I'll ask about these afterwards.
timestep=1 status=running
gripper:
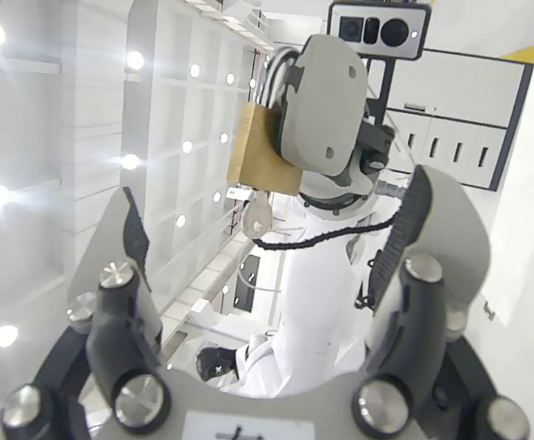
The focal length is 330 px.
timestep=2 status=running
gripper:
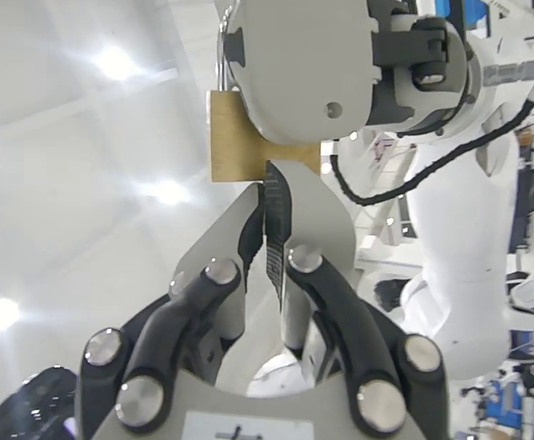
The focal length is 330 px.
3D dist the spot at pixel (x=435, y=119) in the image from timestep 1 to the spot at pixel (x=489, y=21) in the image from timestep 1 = 1.41 metres
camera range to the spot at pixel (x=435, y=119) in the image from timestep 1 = 1.89 metres
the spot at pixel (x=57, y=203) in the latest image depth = 3.64 metres
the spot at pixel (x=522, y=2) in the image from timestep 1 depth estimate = 1.94 metres
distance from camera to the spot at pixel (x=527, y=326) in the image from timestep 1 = 0.39 metres
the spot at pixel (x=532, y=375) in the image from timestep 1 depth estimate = 0.37 metres
